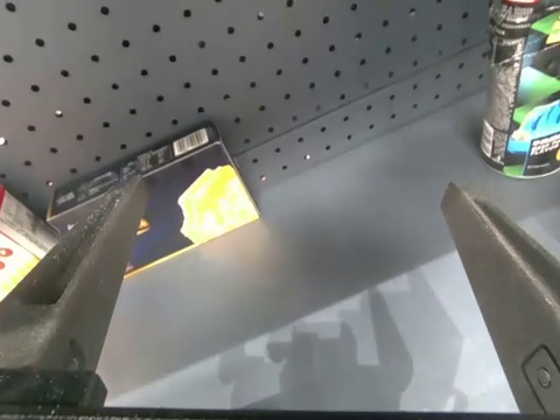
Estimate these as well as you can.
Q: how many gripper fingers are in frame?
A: Two
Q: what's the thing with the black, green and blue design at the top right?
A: It's a tall can.
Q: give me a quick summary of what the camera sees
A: A gripper's view of a grey shelf with a perforated back panel, holding a dark blue box with a yellow graphic, a tall can and part of another box at the left edge.
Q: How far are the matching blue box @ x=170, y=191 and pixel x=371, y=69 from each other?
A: 21.2 cm.
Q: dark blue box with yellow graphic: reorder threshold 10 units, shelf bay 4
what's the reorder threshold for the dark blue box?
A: The reorder threshold for the dark blue box is 10 units.
